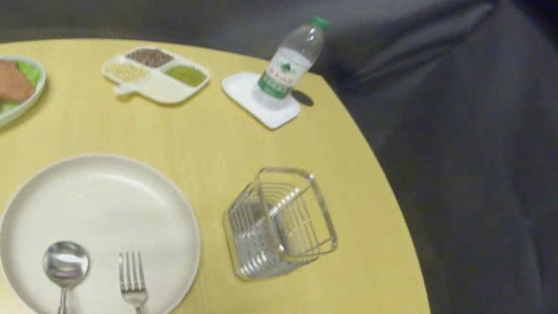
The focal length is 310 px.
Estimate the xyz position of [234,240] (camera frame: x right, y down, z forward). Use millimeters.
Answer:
(-48, 104, 323)

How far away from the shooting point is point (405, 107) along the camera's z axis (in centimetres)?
104.7

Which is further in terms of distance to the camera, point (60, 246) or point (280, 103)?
point (280, 103)

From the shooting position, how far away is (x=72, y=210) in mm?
255

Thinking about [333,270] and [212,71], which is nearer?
[333,270]

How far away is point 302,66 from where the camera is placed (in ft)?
1.72

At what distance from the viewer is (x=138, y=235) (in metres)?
0.28

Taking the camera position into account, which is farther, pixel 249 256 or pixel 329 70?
pixel 329 70

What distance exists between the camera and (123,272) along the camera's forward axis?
0.24m

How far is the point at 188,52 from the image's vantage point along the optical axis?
0.63 m

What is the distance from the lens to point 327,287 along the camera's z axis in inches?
14.32

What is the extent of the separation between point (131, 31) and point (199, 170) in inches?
21.30

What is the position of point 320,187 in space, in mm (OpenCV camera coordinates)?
(68, 52, 501)

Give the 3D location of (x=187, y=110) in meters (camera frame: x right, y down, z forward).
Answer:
(-0.138, -0.087, 0.473)

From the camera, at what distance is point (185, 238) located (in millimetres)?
291

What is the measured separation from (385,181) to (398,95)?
52.6cm

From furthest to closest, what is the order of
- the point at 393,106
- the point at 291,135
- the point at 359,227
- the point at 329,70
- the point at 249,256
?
the point at 393,106
the point at 329,70
the point at 291,135
the point at 359,227
the point at 249,256

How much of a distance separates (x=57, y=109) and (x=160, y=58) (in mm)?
240

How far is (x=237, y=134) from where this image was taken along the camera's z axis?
48.8 centimetres

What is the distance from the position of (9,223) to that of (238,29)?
74.0 centimetres

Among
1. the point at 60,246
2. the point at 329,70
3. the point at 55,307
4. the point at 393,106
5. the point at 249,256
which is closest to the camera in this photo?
the point at 55,307

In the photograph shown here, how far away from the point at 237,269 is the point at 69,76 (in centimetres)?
42.9

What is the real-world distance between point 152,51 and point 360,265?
55.9cm
